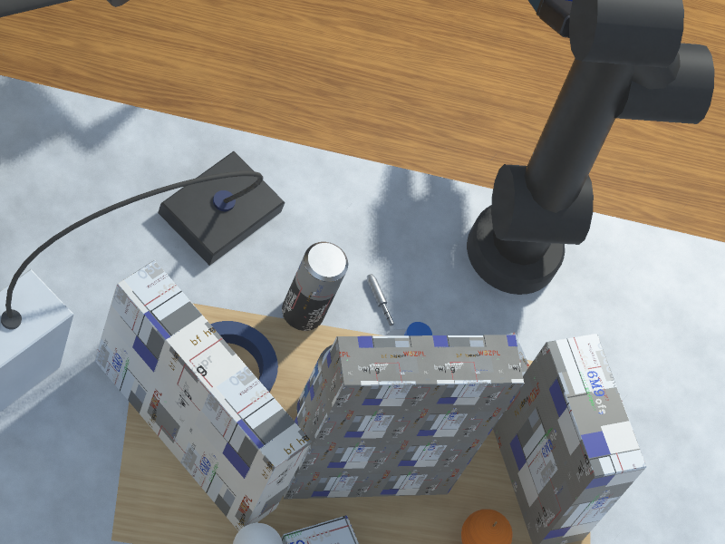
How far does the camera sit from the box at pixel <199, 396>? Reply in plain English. Looks like 2.33 m.
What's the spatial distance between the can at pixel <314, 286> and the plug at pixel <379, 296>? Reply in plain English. Around 0.15 m, point to point.
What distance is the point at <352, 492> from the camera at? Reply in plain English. It's 2.49 m away.
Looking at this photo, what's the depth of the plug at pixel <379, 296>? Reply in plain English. The plug at pixel <379, 296> sits about 2.62 m away.
